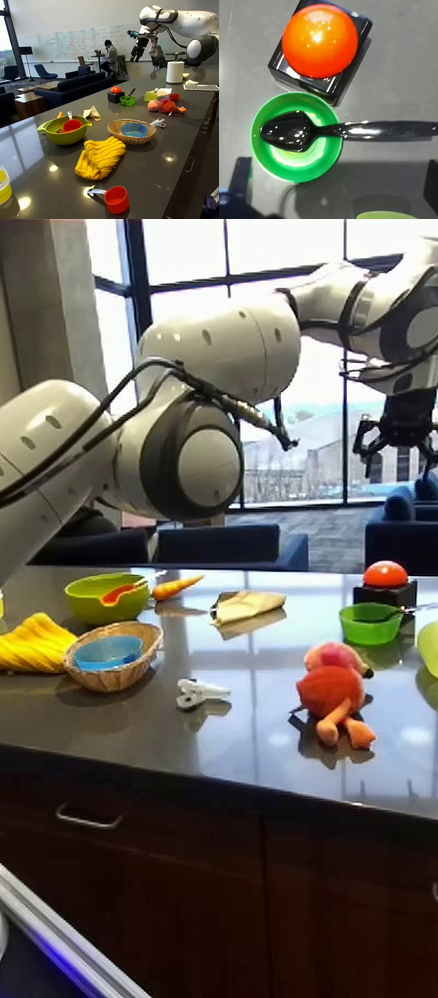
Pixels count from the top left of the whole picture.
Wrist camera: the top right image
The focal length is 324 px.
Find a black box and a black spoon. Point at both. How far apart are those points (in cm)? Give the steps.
Black box: at (324, 85), depth ≈ 40.3 cm
Black spoon: at (386, 129), depth ≈ 42.0 cm
Difference across the image ≈ 9.9 cm
Depth difference = 42.0 - 40.3 = 1.7 cm
Straight-line distance = √(difference across the image² + depth difference²) = √(9.9² + 1.7²) = 10.0 cm
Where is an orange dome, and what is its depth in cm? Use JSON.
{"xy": [320, 42], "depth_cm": 36.1}
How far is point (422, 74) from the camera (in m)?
0.457
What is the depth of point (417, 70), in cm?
45.9
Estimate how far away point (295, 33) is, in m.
0.370
